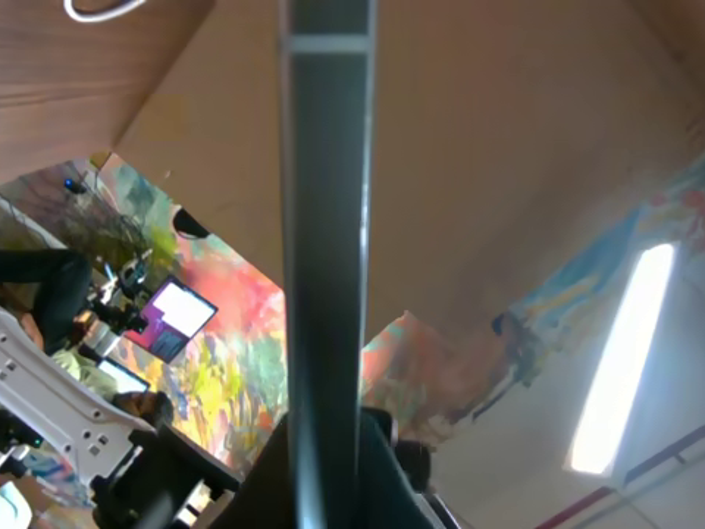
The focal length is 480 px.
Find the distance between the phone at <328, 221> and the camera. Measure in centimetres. approximately 5.4 centimetres
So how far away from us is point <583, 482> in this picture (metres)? approximately 2.325 metres
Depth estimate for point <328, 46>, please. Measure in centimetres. approximately 4.7 centimetres
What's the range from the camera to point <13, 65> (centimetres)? approximately 47.2 centimetres
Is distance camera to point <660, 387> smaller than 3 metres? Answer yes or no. yes
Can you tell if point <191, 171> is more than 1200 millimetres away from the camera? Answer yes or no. no
